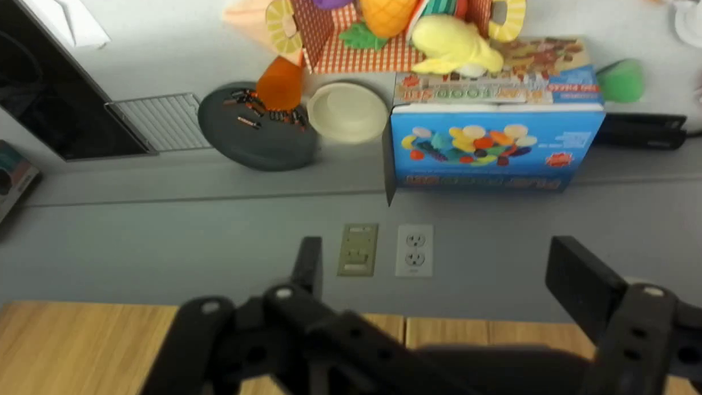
If you measured from the camera, would the surface at x=235, y=358 or the surface at x=557, y=372 be closer? Format: JSON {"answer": "surface at x=557, y=372"}
Can you tell how far the surface at x=353, y=253 is from the camera? Use millimetres. Format: JSON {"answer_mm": 813}
depth from camera for the surface at x=511, y=386
Use millimetres. Format: JSON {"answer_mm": 85}
Determine whether the surface at x=330, y=330 or the surface at x=95, y=202 is closer to the camera. Format: JSON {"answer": "surface at x=330, y=330"}
